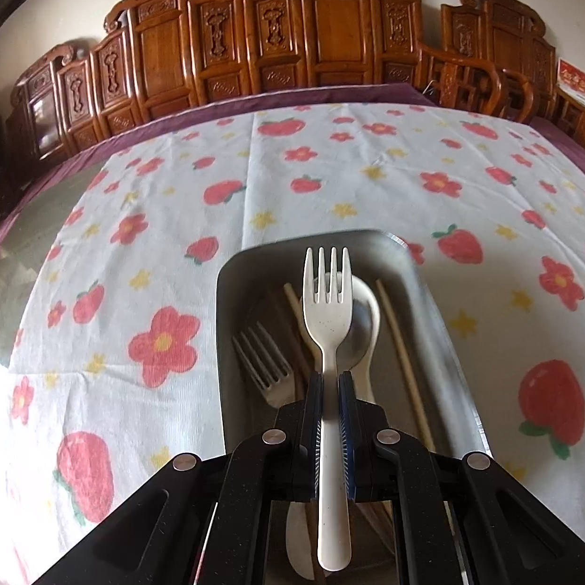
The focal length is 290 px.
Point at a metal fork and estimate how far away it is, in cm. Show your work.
Position in the image: (269, 369)
Edge pixels: (250, 376), (283, 356)
Span in the image = √((283 - 250)² + (376 - 356)²) = 39 px
True span ≈ 2.5 cm
Depth = focal length · true span / span in the image = 290 · 2.5 / 39 = 18.6 cm
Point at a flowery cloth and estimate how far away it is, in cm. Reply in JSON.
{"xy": [515, 243], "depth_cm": 26.3}
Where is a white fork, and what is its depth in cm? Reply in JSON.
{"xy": [327, 312], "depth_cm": 14.6}
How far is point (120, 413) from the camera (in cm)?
17.0
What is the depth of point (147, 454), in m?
0.16
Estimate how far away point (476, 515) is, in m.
0.05
